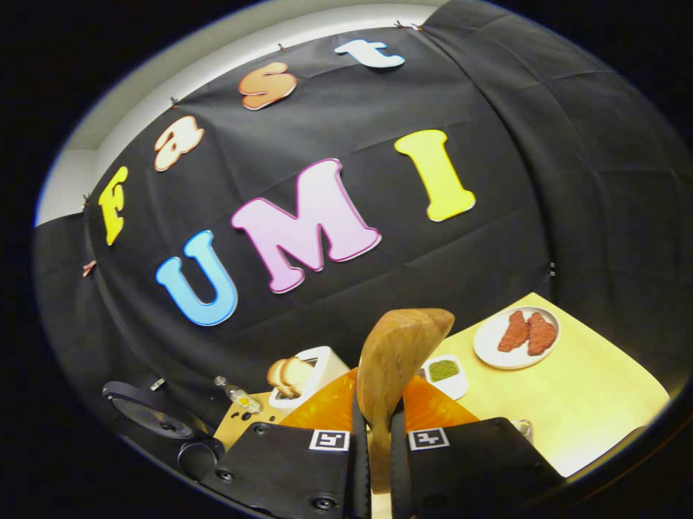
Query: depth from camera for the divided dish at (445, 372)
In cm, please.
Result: Close to 42.4 cm.
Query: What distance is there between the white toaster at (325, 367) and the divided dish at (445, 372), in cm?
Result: Best guess: 26.6 cm.
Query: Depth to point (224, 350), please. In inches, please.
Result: 27.6 in from the camera.
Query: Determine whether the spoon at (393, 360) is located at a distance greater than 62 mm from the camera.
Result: Yes.
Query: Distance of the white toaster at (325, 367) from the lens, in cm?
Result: The white toaster at (325, 367) sits about 44.7 cm away.
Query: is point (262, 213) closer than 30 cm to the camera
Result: No.
